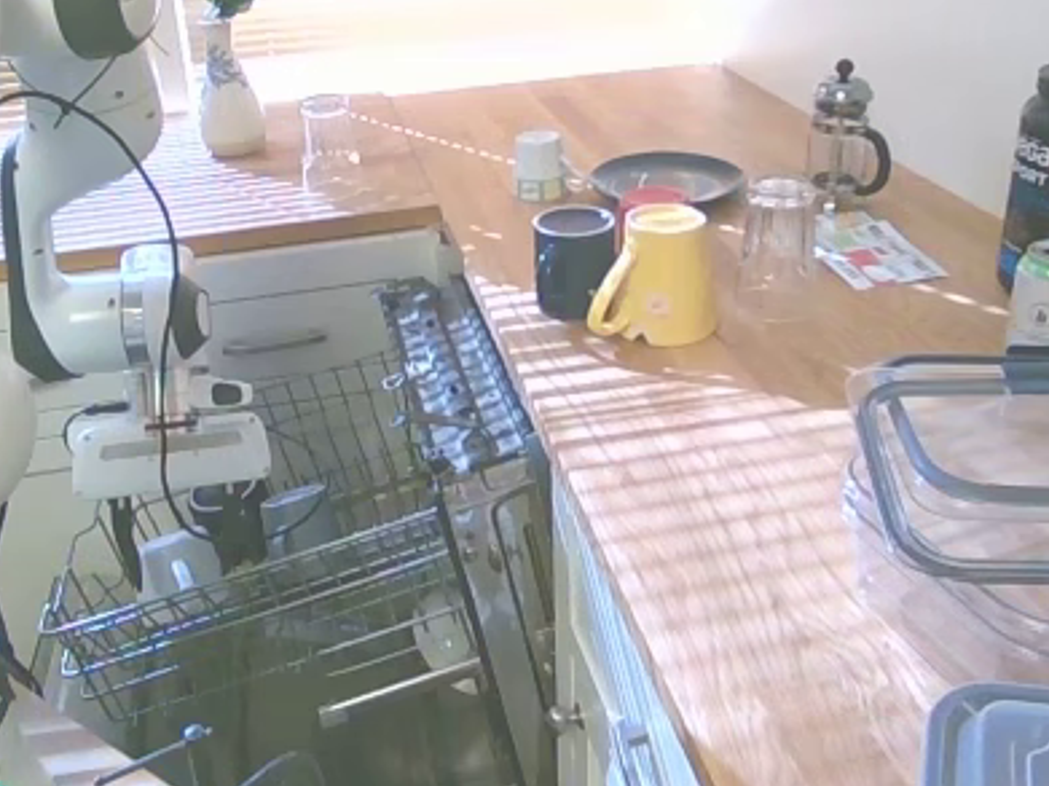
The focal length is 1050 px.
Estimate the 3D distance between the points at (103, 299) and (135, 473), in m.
0.21
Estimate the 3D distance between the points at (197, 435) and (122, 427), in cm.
7.6
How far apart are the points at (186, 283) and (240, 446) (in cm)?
20.0
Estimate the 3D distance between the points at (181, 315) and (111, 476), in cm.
20.7
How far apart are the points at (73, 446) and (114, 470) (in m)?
0.05
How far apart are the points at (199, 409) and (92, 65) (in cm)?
41.1
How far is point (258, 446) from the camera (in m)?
1.11
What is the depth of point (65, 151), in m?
0.86
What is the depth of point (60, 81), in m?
0.82
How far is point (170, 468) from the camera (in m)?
1.09
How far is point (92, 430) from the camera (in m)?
1.08
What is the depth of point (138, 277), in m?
1.01
